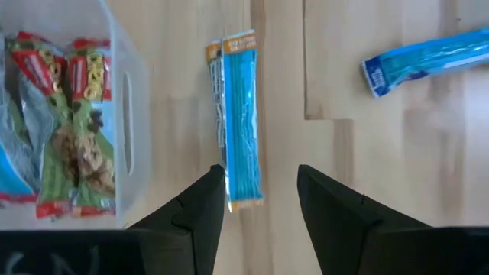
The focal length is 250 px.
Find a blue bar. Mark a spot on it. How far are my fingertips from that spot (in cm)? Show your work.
Where the fingertips would meet: at (267, 179), depth ≈ 10.9 cm
Blue bar: at (241, 114), depth ≈ 18.5 cm
Forward = object depth - fingertip depth = 18.5 - 10.9 = 7.6 cm
Right of the fingertips ≈ -1.2 cm
Down from the fingertips ≈ -3.5 cm
Distance = sqrt(forward^2 + right^2 + down^2) = sqrt(7.6^2 + (-1.2)^2 + (-3.5)^2) = 8.5 cm
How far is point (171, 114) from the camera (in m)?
0.201
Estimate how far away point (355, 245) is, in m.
0.063
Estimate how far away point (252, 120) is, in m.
0.187
